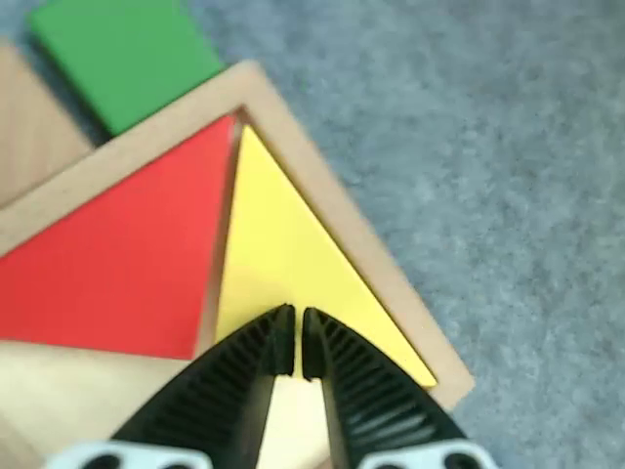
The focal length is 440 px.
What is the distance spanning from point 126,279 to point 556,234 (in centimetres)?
14.7

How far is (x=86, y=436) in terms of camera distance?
0.121 m

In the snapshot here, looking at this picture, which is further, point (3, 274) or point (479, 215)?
point (479, 215)

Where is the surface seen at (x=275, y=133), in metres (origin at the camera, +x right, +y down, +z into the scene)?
(-0.014, -0.029, 0.126)

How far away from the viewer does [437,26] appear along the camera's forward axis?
5.86 inches

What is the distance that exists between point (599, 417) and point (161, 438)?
0.560 ft

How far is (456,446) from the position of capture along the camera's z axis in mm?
77

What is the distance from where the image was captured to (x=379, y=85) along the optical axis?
0.144 meters

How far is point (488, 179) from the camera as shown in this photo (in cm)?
15.6

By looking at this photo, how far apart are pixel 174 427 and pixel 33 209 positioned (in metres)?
0.068

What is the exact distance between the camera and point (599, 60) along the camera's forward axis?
0.552ft

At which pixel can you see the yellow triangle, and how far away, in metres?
(284, 254), 0.127 metres

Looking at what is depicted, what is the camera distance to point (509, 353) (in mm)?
161

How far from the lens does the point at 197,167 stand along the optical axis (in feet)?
0.393

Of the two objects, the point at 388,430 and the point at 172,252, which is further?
the point at 172,252

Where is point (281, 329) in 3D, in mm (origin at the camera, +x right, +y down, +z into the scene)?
(-11, 24, 112)

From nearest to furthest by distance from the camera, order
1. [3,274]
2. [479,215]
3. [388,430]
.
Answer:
[388,430] → [3,274] → [479,215]

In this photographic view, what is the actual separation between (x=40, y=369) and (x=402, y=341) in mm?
102
